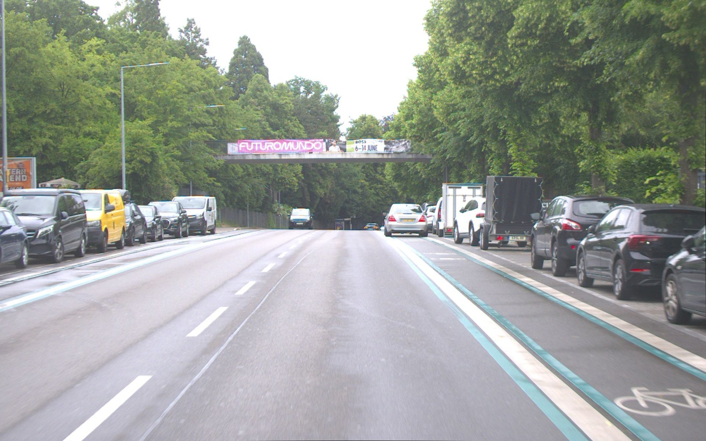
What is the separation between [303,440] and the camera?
793 centimetres

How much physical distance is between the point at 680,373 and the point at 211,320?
615 centimetres

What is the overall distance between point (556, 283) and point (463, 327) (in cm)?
739

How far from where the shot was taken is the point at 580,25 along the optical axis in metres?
33.4

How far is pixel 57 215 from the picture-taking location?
32105 millimetres

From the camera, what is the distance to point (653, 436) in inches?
320

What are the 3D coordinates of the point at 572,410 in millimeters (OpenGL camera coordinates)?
(1588, -1386, -9029)

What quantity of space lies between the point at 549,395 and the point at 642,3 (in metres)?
17.5

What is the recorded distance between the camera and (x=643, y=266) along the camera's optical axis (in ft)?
59.9

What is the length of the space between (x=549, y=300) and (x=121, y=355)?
8015mm

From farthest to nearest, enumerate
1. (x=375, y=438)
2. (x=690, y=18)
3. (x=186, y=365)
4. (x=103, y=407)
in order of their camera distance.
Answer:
(x=690, y=18)
(x=186, y=365)
(x=103, y=407)
(x=375, y=438)

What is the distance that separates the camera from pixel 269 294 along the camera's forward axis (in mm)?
19140

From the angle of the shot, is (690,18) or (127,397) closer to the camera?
(127,397)

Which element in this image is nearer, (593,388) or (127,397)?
(127,397)

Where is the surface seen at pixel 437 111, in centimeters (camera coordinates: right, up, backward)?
(521, 630, -7606)

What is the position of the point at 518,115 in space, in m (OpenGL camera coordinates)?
(6.90, 4.08, -51.77)

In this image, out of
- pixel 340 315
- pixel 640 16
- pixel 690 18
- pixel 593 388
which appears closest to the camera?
pixel 593 388

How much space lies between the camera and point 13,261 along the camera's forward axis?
90.7 ft

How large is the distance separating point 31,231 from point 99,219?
29.2 ft

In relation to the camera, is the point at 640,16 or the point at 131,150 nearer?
the point at 640,16

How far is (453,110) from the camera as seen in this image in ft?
219

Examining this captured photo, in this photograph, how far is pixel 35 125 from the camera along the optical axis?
79548 mm

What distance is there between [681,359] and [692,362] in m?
0.39
